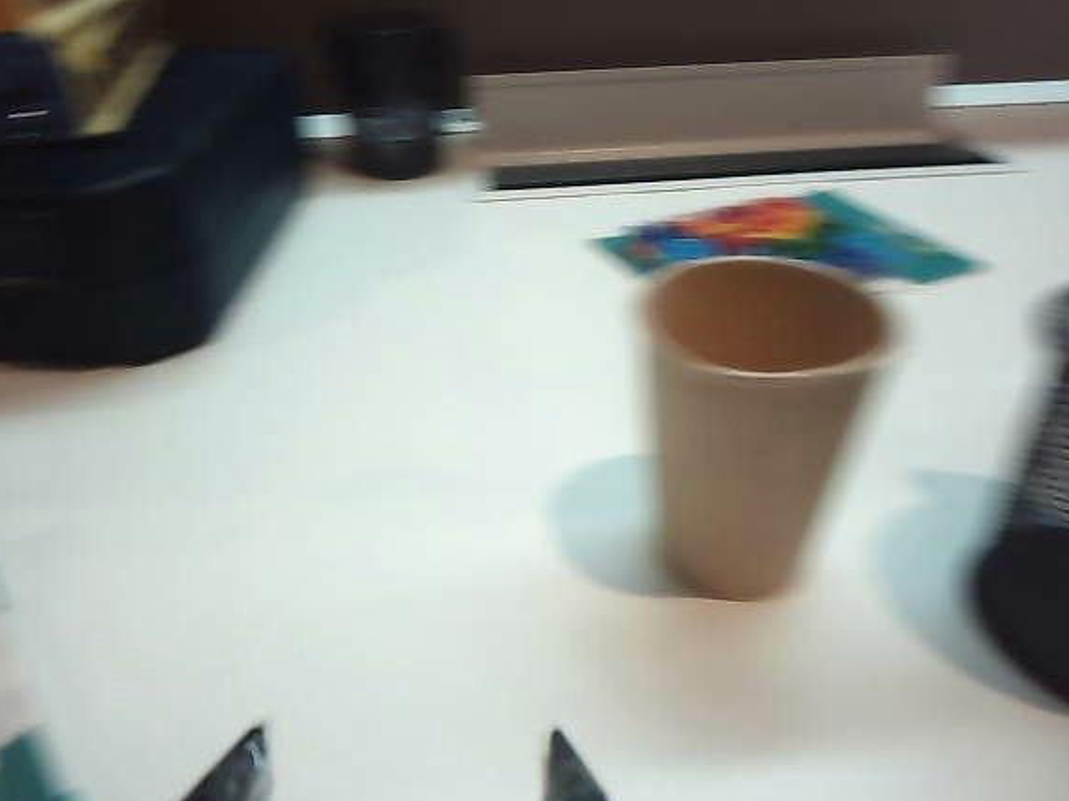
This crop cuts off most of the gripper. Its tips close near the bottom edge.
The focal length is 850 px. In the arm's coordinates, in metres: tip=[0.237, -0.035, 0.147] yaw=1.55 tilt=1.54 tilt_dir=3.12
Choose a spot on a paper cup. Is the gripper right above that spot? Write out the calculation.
Paper cup: at (758, 420)
Spot straight below the gripper: below the image
Offset right in the image ~ 0.078 m
Offset up in the image ~ 0.136 m
Image right, in the arm's axes = (cos(yaw), sin(yaw)) = (cos(1.55), sin(1.55)) = (0.021, 1.000)
Image up, in the arm's axes = (-sin(yaw), cos(yaw)) = (-1.000, 0.021)
Move = offset right * image right + offset up * image up = 0.078 * (0.021, 1.000) + 0.136 * (-1.000, 0.021) = (-0.134, 0.081) m
Target = tip + move = (0.237, -0.035) + (-0.134, 0.081) = (0.103, 0.046) m
Distance to move = sqrt((-0.134)**2 + 0.081**2) = 0.157 m
Lined up (within 0.02 m)? 0.157 >= 0.02, so no
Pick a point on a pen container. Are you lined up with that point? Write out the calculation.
Pen container: at (1038, 531)
Spot straight below the gripper: below the image
Offset right in the image ~ 0.160 m
Offset up in the image ~ 0.133 m
Image right, in the arm's axes = (cos(yaw), sin(yaw)) = (cos(1.55), sin(1.55)) = (0.021, 1.000)
Image up, in the arm's axes = (-sin(yaw), cos(yaw)) = (-1.000, 0.021)
Move = offset right * image right + offset up * image up = 0.160 * (0.021, 1.000) + 0.133 * (-1.000, 0.021) = (-0.130, 0.163) m
Target = tip + move = (0.237, -0.035) + (-0.130, 0.163) = (0.107, 0.128) m
Distance to move = sqrt((-0.130)**2 + 0.163**2) = 0.208 m
Lined up (within 0.02 m)? 0.208 >= 0.02, so no
